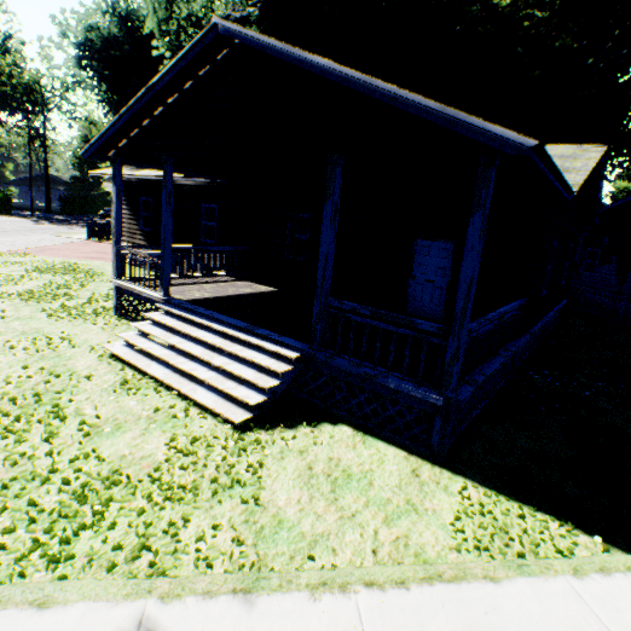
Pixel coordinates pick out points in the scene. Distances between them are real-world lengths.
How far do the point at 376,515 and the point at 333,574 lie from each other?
3.59 ft

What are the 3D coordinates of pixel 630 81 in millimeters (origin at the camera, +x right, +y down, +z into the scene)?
(15825, -11724, 17962)

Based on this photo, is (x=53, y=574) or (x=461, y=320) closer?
(x=53, y=574)

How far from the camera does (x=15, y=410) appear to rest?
6.35 meters

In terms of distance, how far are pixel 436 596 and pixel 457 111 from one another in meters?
5.12

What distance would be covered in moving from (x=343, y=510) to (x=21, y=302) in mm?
12097

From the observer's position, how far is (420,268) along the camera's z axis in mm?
10870

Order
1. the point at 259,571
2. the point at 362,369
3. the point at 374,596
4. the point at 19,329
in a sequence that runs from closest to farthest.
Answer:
1. the point at 374,596
2. the point at 259,571
3. the point at 362,369
4. the point at 19,329

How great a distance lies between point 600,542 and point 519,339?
17.9ft

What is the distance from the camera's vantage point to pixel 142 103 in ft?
28.4

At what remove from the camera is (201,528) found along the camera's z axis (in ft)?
14.4

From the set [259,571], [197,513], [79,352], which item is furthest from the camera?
[79,352]

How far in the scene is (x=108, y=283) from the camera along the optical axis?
1603cm

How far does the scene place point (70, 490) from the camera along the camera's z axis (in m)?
4.79

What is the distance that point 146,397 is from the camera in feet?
23.3

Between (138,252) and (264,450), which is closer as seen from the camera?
(264,450)

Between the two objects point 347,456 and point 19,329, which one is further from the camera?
point 19,329

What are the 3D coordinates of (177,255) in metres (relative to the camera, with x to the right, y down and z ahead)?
(-6.35, -2.81, 18.21)

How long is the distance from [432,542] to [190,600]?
8.37 feet

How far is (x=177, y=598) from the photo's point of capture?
11.5ft

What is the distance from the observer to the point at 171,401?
7.02 metres

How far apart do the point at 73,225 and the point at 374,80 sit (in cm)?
4602

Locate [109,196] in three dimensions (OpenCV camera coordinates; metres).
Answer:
(-39.83, -23.32, 76.59)
